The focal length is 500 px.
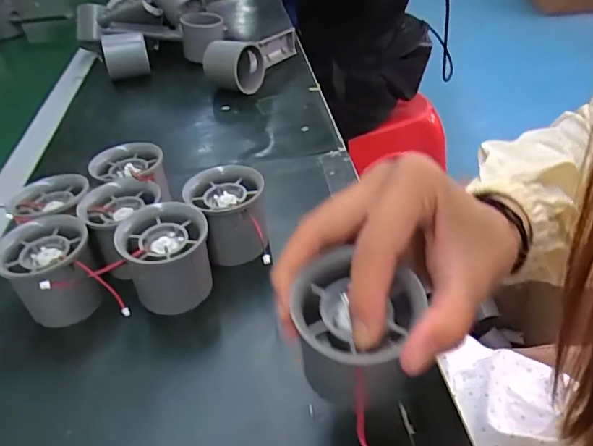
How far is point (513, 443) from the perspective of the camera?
416 millimetres

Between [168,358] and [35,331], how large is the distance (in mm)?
97

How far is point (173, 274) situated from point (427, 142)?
981 mm

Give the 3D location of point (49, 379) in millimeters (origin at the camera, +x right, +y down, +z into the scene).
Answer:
(-148, 94, 299)

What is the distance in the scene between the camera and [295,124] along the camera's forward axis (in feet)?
1.72

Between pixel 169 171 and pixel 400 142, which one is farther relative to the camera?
pixel 400 142

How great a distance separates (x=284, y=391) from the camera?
279mm

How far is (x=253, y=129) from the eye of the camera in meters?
0.53

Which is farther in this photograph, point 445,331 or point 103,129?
point 103,129

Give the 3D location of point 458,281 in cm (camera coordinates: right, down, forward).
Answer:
(6.7, 2.4, 20.7)

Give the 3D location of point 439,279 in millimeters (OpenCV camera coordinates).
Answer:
(61, 24, 213)

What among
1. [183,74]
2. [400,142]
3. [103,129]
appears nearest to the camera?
[103,129]

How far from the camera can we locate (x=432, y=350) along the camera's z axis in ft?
0.63

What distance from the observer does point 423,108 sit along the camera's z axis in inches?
44.12

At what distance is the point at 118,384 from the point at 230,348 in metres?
0.07

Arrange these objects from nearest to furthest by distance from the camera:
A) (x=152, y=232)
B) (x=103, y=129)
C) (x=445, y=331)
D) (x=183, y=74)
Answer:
(x=445, y=331) < (x=152, y=232) < (x=103, y=129) < (x=183, y=74)

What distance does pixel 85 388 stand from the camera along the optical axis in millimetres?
290

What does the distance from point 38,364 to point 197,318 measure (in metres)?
0.10

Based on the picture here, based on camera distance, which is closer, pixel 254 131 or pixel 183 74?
pixel 254 131

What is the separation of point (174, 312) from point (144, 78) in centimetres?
42.1

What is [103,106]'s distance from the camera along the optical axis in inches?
24.35

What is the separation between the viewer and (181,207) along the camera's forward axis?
1.093 feet

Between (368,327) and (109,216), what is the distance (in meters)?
0.23
